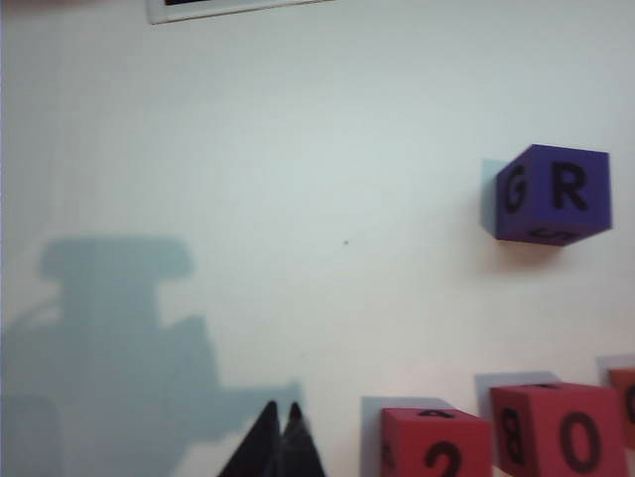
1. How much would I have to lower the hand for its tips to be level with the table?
7.8 inches
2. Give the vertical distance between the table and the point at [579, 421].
2.0 inches
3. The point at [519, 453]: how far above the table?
1.2 inches
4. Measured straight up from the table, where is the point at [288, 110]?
0.0 inches
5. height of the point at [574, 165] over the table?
2.0 inches
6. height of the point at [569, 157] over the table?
2.0 inches
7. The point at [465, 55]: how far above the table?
0.0 inches
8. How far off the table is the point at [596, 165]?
2.0 inches
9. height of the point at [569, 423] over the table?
2.0 inches
